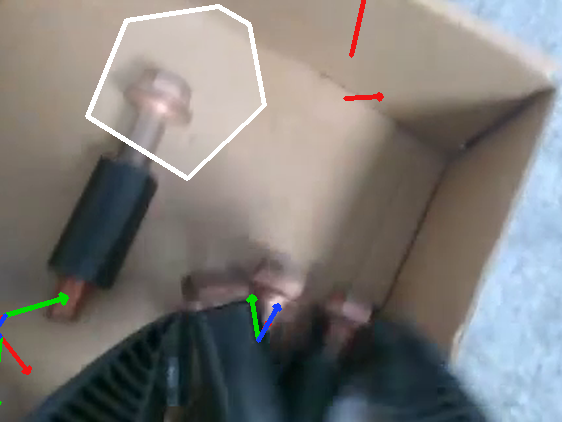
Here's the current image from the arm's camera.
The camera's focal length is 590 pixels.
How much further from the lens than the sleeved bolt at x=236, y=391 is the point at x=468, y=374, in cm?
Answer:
6.9 centimeters
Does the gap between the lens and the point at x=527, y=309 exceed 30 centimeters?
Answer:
no
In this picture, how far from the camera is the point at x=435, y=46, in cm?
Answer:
15.1 centimeters
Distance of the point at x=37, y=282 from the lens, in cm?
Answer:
16.0 centimeters
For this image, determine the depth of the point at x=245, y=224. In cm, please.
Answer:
17.5 centimeters
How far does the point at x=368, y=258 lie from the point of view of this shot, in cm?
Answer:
18.0 centimeters
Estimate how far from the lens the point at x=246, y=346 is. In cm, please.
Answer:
11.4 centimeters
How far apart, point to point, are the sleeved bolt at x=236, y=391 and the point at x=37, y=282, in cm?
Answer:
7.8 centimeters
